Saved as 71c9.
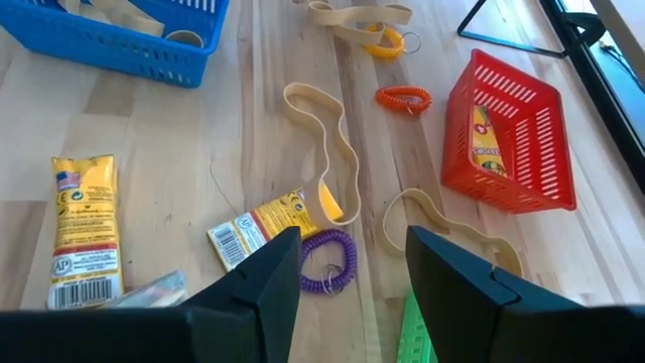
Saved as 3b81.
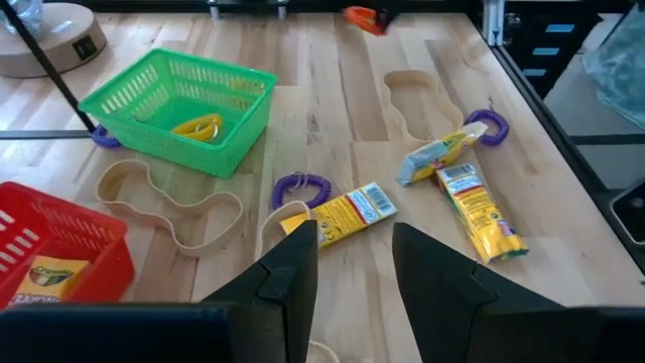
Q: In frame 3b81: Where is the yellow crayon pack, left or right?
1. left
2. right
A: 2.
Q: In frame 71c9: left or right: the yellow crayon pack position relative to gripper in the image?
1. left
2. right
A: 2.
